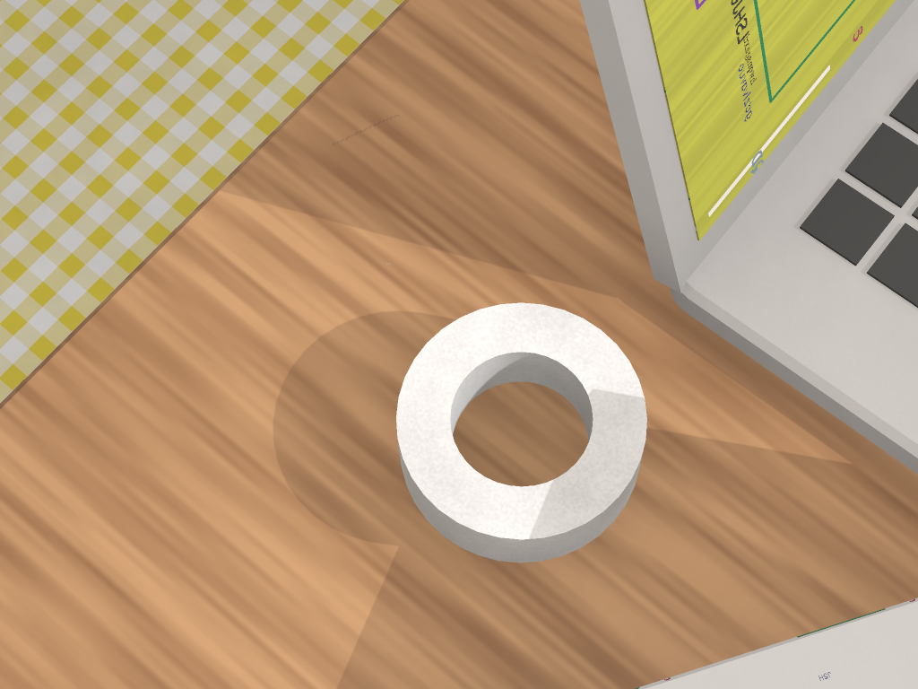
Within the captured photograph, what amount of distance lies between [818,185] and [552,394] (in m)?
0.081

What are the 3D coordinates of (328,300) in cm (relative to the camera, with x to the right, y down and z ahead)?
(-3.1, -1.1, 47.5)

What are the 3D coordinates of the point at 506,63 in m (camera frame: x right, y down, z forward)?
(0.012, -0.071, 0.498)

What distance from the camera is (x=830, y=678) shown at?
0.400 m

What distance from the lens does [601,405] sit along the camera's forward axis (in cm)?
44.4

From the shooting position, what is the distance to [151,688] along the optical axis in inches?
17.34

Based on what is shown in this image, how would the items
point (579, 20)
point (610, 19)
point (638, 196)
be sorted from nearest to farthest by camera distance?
point (610, 19)
point (638, 196)
point (579, 20)

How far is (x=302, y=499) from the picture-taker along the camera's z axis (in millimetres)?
456

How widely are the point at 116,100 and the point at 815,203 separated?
797mm

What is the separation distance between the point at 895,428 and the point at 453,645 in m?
0.111

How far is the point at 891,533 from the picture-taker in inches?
17.77

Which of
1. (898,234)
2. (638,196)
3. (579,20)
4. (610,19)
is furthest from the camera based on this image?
(579,20)

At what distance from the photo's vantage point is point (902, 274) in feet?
1.512

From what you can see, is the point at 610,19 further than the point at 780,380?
No

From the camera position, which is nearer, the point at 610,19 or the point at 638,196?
the point at 610,19

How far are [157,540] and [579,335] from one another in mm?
108

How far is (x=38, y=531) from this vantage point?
45.4 centimetres

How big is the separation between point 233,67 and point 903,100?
779 mm

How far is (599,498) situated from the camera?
0.436 m

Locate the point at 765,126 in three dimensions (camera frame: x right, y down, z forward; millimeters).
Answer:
(71, -50, 455)

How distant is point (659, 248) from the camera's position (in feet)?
1.481

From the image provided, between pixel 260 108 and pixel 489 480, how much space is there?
79.1cm
